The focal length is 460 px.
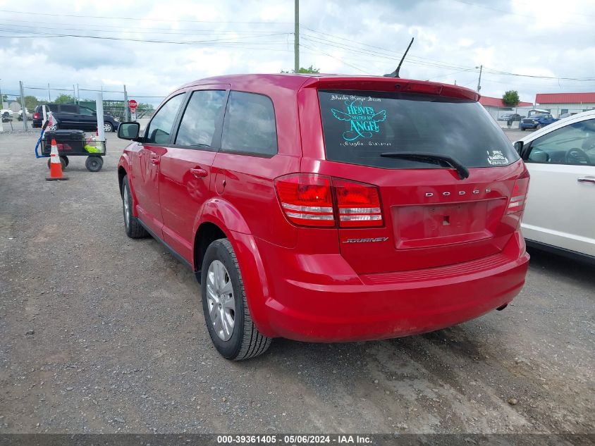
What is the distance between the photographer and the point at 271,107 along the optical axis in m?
2.74

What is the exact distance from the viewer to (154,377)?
2.87 m

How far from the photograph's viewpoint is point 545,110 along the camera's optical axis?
5282 centimetres

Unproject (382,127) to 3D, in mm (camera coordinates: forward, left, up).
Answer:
(2513, -462, 522)

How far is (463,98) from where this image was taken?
2982 millimetres

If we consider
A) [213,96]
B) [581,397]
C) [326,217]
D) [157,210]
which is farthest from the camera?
[157,210]

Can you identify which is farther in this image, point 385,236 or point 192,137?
point 192,137

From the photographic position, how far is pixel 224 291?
3.00 m

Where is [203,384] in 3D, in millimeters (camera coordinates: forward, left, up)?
(2813, 573, -983)

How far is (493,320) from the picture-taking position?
3.75 m

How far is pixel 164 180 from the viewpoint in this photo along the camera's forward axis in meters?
3.99

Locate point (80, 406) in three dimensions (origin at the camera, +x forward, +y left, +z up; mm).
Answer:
(2573, 1207, -1021)

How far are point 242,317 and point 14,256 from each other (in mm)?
3468

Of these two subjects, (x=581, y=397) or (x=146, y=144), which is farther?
(x=146, y=144)

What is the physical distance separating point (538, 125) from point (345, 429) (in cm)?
4562

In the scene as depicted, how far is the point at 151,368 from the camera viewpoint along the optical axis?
2.96 meters

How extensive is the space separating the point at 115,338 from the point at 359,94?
7.83ft

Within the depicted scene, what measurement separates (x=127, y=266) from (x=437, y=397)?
336 centimetres

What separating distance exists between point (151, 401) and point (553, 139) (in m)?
4.66

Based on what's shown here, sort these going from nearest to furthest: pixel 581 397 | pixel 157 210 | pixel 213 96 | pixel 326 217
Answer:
pixel 326 217
pixel 581 397
pixel 213 96
pixel 157 210

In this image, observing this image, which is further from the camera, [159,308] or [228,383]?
[159,308]

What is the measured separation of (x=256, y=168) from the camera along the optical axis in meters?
2.61

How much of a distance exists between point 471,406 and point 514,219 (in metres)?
1.18
